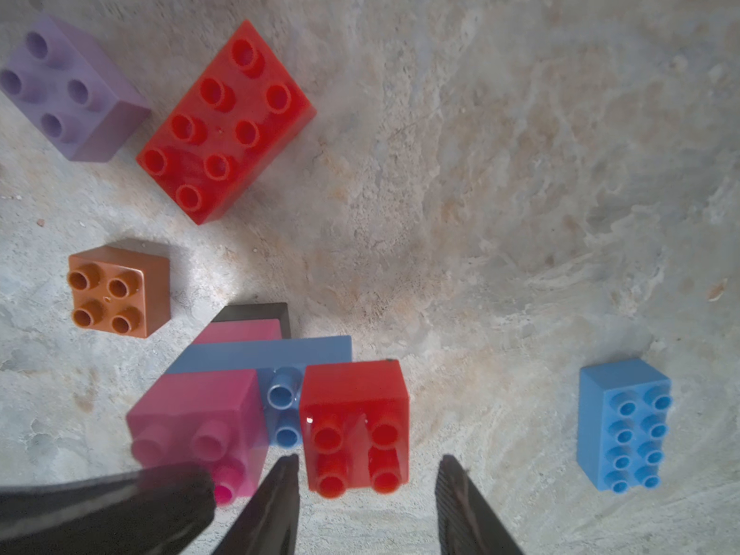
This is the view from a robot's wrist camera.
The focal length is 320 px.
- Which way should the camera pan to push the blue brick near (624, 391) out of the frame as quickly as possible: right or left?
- Left.
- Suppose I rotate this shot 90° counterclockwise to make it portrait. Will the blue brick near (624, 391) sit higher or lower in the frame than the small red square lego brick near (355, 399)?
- Higher.
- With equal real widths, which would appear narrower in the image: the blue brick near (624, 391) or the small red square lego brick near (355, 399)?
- The blue brick.
